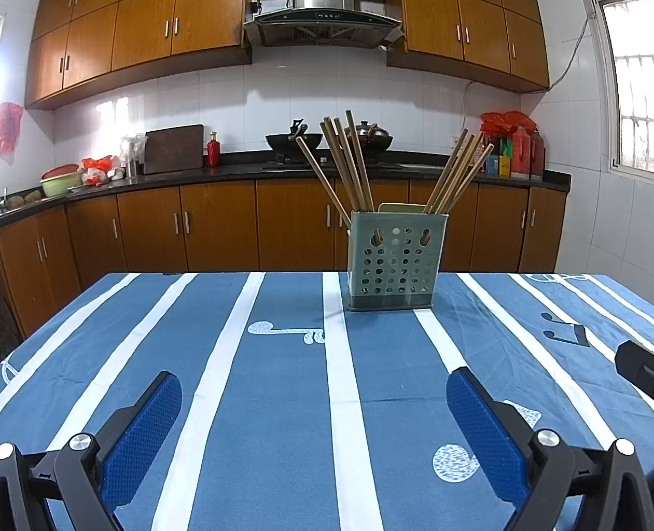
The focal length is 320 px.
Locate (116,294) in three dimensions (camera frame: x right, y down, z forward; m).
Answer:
(-0.369, 0.047, 0.474)

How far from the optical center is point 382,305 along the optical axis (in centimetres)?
45.4

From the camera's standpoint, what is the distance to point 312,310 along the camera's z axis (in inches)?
17.72

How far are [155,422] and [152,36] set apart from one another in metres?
2.031

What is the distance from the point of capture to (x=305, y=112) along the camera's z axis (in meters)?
1.882

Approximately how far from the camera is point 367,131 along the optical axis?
1.617m

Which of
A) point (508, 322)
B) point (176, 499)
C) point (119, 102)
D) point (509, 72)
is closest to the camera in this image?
point (176, 499)

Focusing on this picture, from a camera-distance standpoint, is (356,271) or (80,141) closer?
(356,271)

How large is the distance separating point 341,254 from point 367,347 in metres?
1.269

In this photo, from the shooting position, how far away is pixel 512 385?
28.8cm

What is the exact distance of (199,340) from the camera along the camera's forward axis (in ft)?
1.203

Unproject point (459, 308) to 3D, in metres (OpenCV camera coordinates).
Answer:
(0.204, 0.064, 0.459)

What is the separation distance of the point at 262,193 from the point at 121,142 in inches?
44.88

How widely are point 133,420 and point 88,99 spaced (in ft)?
8.566

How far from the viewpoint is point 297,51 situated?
1.737m

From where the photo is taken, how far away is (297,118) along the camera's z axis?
1.888 metres

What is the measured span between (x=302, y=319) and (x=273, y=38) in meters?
1.854

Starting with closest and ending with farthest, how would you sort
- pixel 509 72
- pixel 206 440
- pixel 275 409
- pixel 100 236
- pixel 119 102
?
pixel 206 440 < pixel 275 409 < pixel 100 236 < pixel 509 72 < pixel 119 102

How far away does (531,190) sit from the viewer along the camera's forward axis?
1.604m

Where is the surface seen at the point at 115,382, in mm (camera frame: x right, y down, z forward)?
(-227, 124, 273)

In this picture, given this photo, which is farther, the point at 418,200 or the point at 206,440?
the point at 418,200

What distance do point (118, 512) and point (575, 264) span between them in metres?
2.298

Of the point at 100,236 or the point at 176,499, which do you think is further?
the point at 100,236
